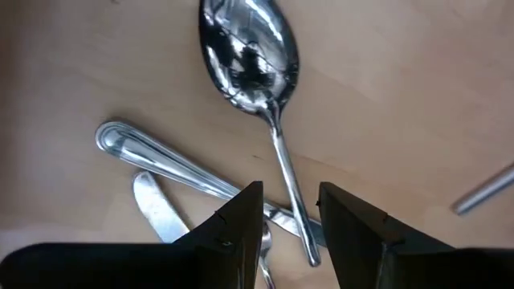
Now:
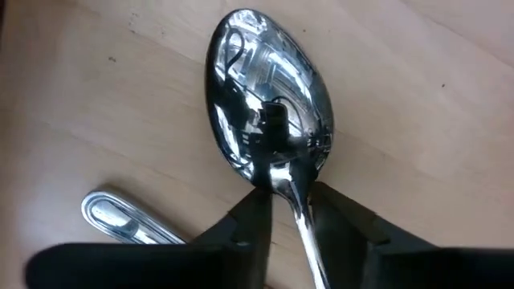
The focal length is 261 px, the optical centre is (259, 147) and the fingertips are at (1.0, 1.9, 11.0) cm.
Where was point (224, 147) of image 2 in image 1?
[216, 82]
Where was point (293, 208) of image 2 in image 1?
[269, 127]
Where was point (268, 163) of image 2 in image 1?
[250, 93]
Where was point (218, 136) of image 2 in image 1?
[211, 73]
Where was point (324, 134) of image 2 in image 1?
[292, 71]
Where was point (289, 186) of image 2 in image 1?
[266, 111]
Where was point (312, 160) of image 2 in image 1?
[284, 90]
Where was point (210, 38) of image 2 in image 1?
out of view
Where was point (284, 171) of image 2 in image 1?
[262, 99]
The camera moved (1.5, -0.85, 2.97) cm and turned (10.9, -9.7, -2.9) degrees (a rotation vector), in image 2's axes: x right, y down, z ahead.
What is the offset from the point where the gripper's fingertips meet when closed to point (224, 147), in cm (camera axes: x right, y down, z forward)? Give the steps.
Match in image 1: (216, 82)
Lens distortion: small
Without the rotation = (216, 82) rotated by (-10.9, 9.7, 2.9) degrees = (263, 133)
Disparity in x = 263 − 224 = 39 px
Pixels from centre = 263 − 259 = 4 px
Depth = (focal length × move right − pixels from centre × move ahead) / disparity = (261 × 1.5 − 4 × 2.97) / 39 = (391.5 − 11.88) / 39 = 379.62 / 39 = 9.7 cm
Right of the camera = (x − centre x) × depth / focal length = (224 − 259) × 9.7 / 261 = -1.3 cm
Down from the camera = (y − centre y) × depth / focal length = (147 − 147) × 9.7 / 261 = 0.0 cm
Offset = (right, down, depth) − fingertips = (-1.3, 0.0, 9.7) − (1.0, 1.9, 11.0) = (-2.3, -1.9, -1.3) cm
If I closed now, would that point be between the fingertips? no
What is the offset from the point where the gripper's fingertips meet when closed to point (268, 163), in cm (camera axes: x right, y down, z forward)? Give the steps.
Match in image 1: (250, 93)
Lens distortion: small
Without the rotation = (250, 93) rotated by (-10.9, 9.7, 2.9) degrees = (296, 144)
Disparity in x = 296 − 268 = 28 px
Pixels from centre = 296 − 259 = 37 px
Depth = (focal length × move right − pixels from centre × move ahead) / disparity = (261 × 1.5 − 37 × 2.97) / 28 = (391.5 − 109.89) / 28 = 281.61 / 28 = 10.1 cm
Right of the camera = (x − centre x) × depth / focal length = (268 − 259) × 10.1 / 261 = 0.3 cm
Down from the camera = (y − centre y) × depth / focal length = (163 − 147) × 10.1 / 261 = 0.6 cm
Offset = (right, down, depth) − fingertips = (0.3, 0.6, 10.1) − (1.0, 1.9, 11.0) = (-0.7, -1.3, -0.9) cm
If I closed now, would that point be between the fingertips? maybe
